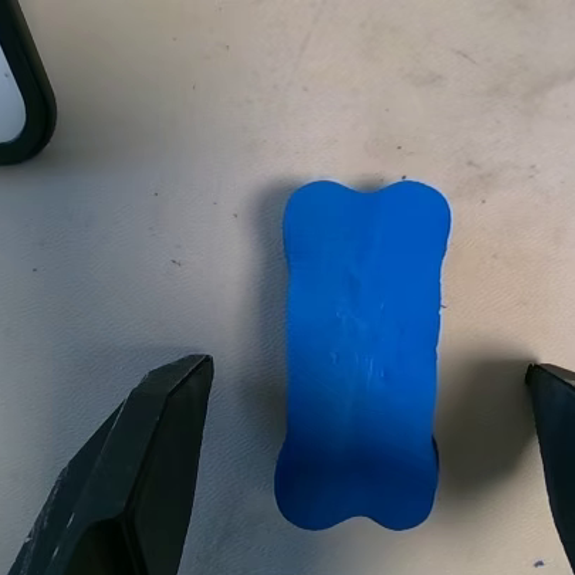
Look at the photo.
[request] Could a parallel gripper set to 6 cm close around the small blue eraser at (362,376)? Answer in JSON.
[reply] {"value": true}
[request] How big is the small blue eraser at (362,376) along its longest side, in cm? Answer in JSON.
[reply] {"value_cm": 6.1}
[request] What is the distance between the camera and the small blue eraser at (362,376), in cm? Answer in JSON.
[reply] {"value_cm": 10.5}
